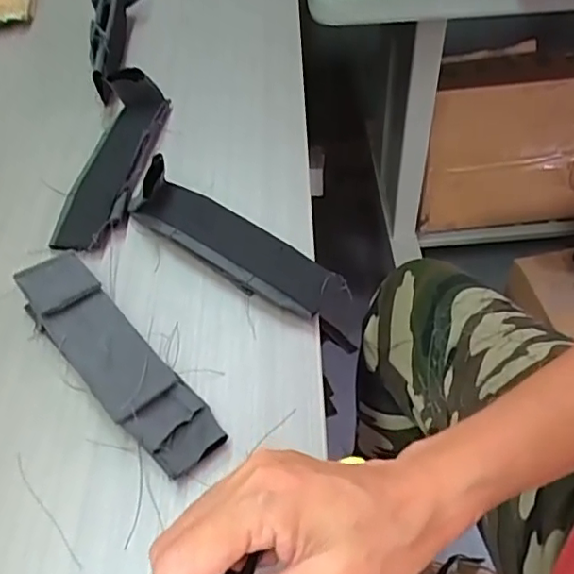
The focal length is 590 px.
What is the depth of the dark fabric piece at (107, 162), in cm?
51.6
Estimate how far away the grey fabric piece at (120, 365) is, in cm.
39.3
